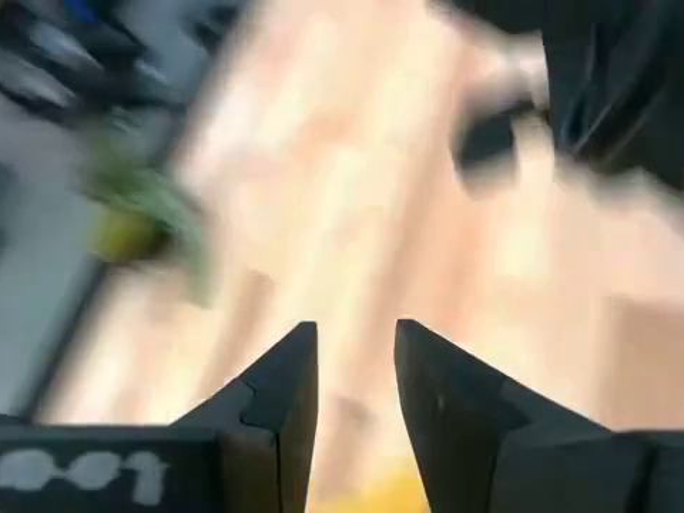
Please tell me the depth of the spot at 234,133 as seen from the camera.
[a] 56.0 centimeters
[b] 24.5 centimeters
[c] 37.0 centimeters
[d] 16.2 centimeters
a
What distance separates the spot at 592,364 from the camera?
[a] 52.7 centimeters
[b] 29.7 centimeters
b
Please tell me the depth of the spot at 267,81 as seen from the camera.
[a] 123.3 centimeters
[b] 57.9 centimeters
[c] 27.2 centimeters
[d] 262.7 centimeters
b
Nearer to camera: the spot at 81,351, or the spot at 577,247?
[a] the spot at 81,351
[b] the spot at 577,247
b
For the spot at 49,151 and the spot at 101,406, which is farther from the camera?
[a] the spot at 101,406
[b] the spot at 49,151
b
